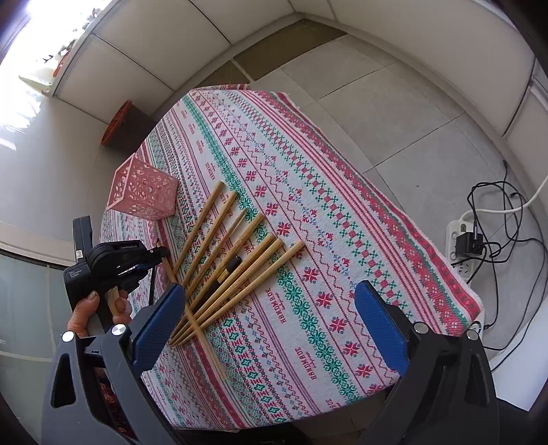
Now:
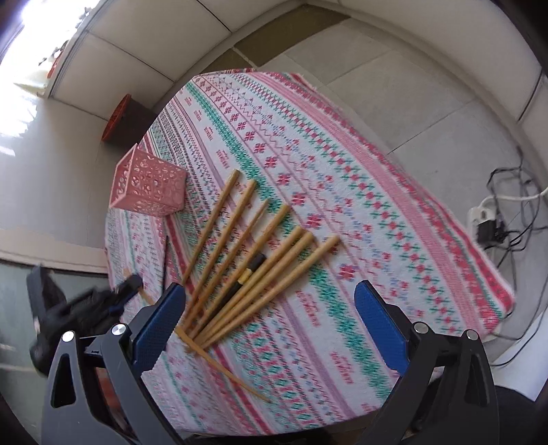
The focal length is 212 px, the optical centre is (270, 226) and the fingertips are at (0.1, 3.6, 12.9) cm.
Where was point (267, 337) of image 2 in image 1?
[240, 331]
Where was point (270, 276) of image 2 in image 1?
[244, 276]
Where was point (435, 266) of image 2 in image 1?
[393, 271]
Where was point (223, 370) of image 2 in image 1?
[201, 363]
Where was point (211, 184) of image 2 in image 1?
[198, 193]
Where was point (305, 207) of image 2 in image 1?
[276, 217]
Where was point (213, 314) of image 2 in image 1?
[195, 309]
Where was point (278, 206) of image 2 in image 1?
[254, 215]
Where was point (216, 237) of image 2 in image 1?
[200, 240]
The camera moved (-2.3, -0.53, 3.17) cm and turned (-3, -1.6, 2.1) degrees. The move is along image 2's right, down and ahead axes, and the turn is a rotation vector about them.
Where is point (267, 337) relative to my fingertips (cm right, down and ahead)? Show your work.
In image 1: (240, 331)
Lens distortion: significant, but it mostly cancels in the depth
With the camera's turn undone = (240, 331) rotated by (3, 1.6, -2.1) degrees = (250, 318)
Parallax in y = 318 - 337 = -19 px
Pixels from centre = 318 - 226 = 92 px
Depth = (focal length × move down - pixels from centre × move ahead) / parallax = (212 × (-0.53) - 92 × 3.17) / (-19) = (-112.36 - 291.64) / (-19) = -404 / (-19) = 21.3 cm
Right of the camera ≈ -0.3 cm
Down from the camera ≈ 12.3 cm
Offset = (right, down, depth) - fingertips = (-0.3, 12.3, 21.3) - (0.1, 3.6, 12.9) = (-0.4, 8.7, 8.4) cm
Is that point where the fingertips would close? no
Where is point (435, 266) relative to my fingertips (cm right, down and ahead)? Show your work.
In image 1: (393, 271)
Lens distortion: too large to triangulate
Estimated depth ≈ 14.9 cm
Right of the camera ≈ 15.3 cm
Down from the camera ≈ 3.7 cm
Offset = (right, down, depth) - fingertips = (15.3, 3.7, 14.9) - (0.1, 3.6, 12.9) = (15.2, 0.1, 2.0) cm
Is that point where the fingertips would close? no
